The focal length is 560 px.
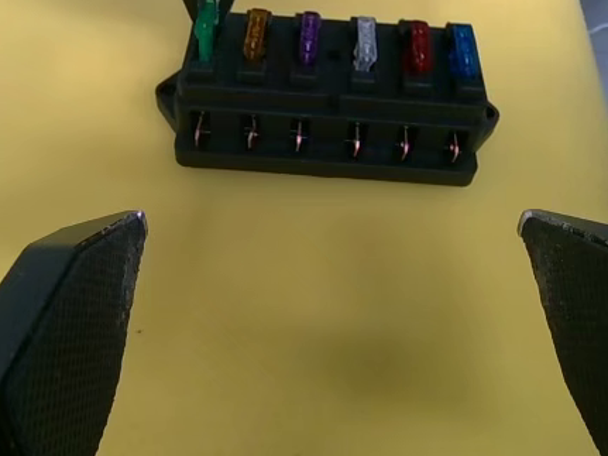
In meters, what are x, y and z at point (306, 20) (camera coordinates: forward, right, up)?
(0.169, 0.001, 0.064)

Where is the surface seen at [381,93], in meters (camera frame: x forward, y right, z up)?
(0.167, 0.023, 0.040)

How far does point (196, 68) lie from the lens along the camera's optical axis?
6.30 inches

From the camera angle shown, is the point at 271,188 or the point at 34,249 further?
the point at 271,188

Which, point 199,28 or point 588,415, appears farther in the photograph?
point 199,28

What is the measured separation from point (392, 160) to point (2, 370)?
142 millimetres

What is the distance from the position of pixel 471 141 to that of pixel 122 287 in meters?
0.126

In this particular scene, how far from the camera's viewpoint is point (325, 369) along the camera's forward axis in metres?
0.150

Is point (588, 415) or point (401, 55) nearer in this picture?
point (588, 415)

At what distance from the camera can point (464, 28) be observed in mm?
178

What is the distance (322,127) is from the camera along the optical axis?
17.3 centimetres

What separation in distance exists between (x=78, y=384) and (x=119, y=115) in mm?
137

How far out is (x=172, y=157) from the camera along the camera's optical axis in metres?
0.187

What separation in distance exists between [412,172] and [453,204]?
21mm

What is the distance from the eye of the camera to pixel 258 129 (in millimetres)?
173

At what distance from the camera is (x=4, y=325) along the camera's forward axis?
0.062 m

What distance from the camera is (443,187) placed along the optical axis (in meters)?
0.197

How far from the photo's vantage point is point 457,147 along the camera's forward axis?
0.179 m

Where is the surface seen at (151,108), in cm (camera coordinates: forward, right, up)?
(19.4, -5.3, 4.2)

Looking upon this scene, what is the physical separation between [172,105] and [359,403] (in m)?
0.109
